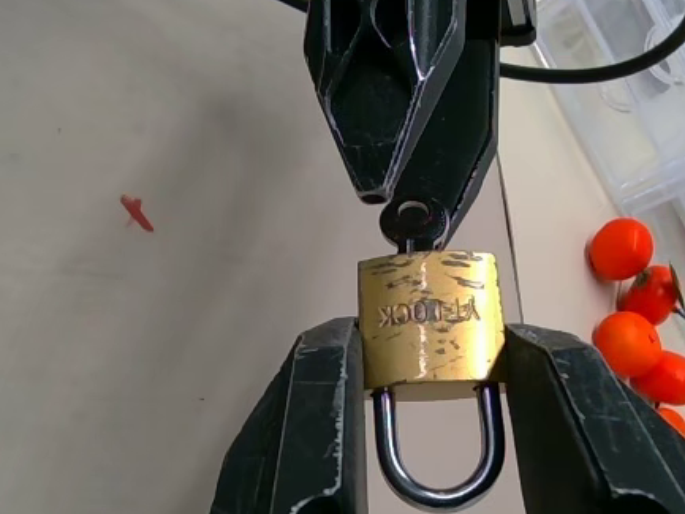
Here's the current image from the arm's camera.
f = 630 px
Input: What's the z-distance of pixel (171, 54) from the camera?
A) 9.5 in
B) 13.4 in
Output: A
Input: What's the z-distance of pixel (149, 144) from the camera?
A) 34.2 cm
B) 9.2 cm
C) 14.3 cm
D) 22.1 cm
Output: D
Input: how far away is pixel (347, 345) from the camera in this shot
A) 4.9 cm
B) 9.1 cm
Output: B
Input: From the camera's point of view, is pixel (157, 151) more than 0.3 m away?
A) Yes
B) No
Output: B
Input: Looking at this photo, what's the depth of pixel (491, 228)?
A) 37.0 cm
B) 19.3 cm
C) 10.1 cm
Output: A
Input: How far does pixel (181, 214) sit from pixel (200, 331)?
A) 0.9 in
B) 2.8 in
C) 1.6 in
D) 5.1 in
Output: C
